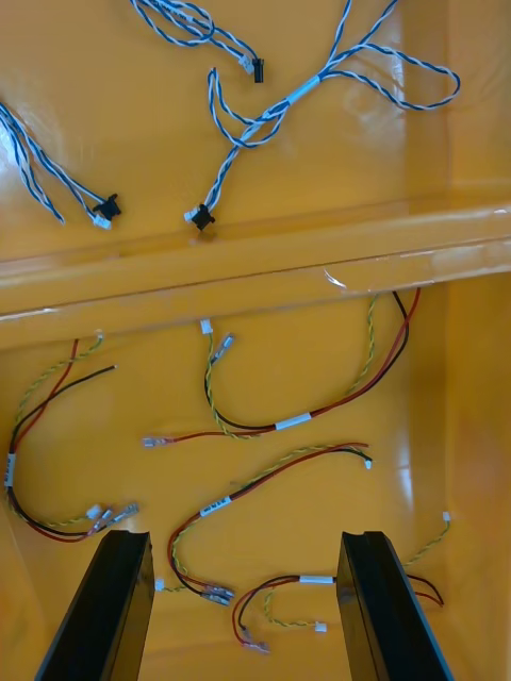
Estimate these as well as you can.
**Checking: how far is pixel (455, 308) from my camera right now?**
9.9 in

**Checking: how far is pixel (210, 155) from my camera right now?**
8.7 in

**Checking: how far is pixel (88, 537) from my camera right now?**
11.2 in

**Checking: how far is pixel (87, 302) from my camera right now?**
7.0 in

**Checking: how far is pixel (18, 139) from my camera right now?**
8.3 in

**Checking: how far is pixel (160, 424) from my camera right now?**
10.4 in

